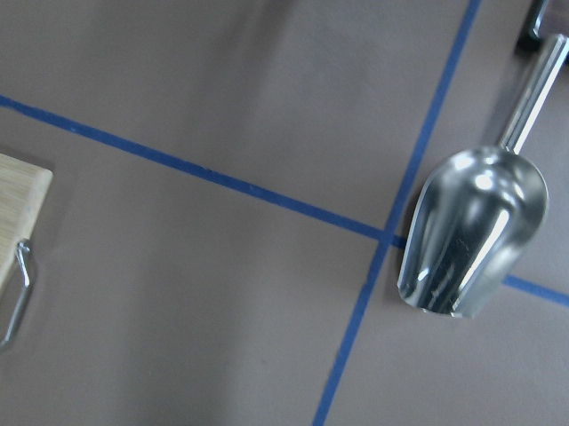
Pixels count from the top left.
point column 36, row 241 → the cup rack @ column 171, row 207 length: Not in view
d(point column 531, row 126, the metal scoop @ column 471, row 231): 11.7 centimeters
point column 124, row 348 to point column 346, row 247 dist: 21.1 centimeters
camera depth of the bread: Can't see any bread
